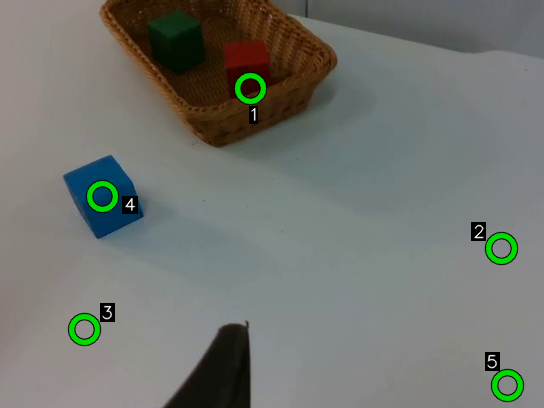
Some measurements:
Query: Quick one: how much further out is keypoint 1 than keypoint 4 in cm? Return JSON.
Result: {"result_cm": 13}
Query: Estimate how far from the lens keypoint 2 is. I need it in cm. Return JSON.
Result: {"result_cm": 48}
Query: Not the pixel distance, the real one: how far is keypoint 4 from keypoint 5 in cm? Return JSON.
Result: {"result_cm": 37}
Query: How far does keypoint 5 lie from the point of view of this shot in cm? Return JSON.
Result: {"result_cm": 40}
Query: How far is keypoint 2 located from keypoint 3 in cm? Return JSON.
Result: {"result_cm": 38}
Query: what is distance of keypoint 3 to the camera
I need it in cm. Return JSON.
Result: {"result_cm": 44}
